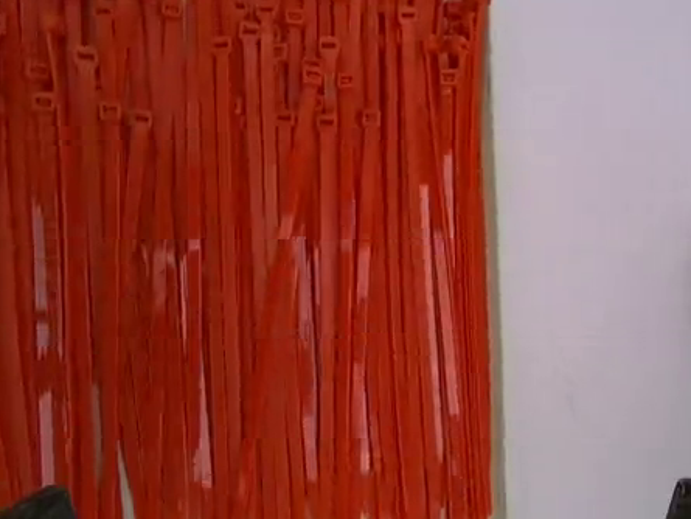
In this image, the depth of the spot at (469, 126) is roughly 12.2 inches.
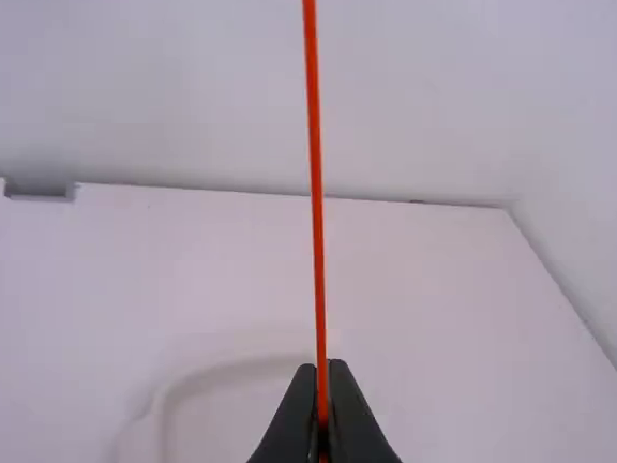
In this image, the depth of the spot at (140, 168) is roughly 21.1 inches.
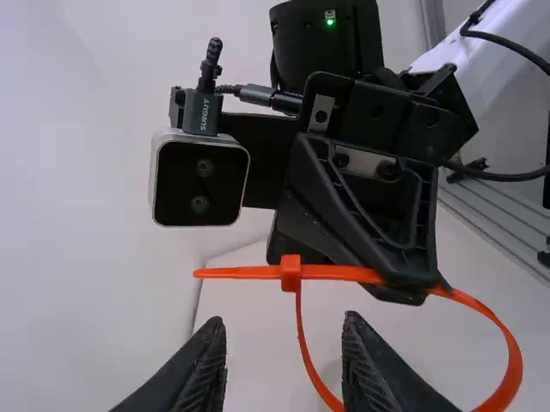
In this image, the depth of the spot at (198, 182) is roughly 5.9 inches.
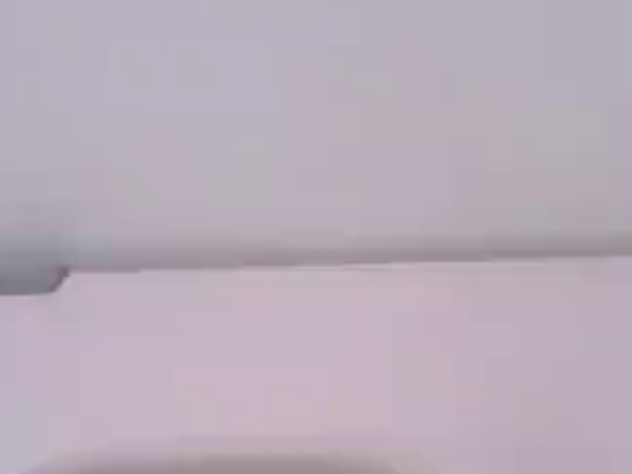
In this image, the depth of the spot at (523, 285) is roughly 21.3 inches.
